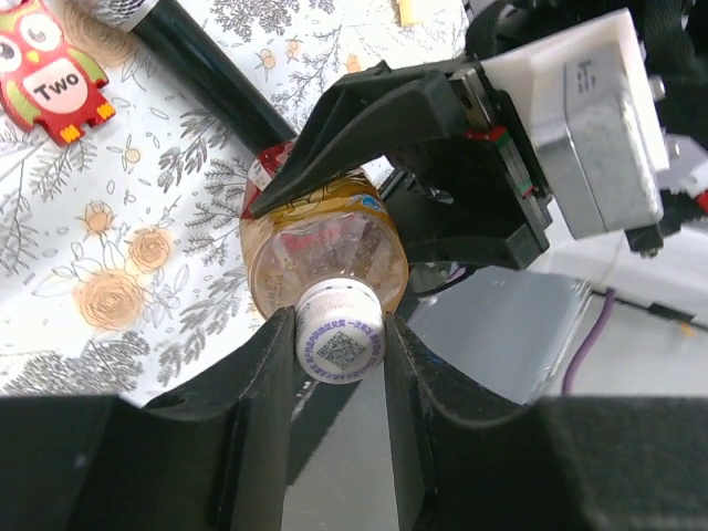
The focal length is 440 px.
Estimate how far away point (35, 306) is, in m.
0.262
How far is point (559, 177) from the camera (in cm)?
11.7
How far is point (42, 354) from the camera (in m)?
0.267
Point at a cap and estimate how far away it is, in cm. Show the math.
Location: (340, 345)
Opposite edges: (340, 278), (340, 383)
Span in pixels = 383 - 278 = 105 px
Physical span ~ 3.5 cm
Distance = focal length * physical span / span in pixels = 440 * 3.5 / 105 = 14.7 cm
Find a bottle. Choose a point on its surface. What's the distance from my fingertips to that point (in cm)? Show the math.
Where the fingertips would meet: pixel (341, 322), depth ~ 14.9 cm
Bottle: pixel (325, 254), depth ~ 16.8 cm
Forward = object depth - fingertip depth = 16.8 - 14.9 = 1.9 cm
Right of the fingertips ~ -0.6 cm
Down from the fingertips ~ -2.4 cm
Total distance = sqrt(forward**2 + right**2 + down**2) = sqrt(1.9**2 + (-0.6)**2 + (-2.4)**2) = 3.1 cm
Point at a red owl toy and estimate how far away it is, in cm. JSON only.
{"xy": [50, 80], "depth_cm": 23.7}
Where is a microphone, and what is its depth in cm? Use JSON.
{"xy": [170, 33], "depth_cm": 25.8}
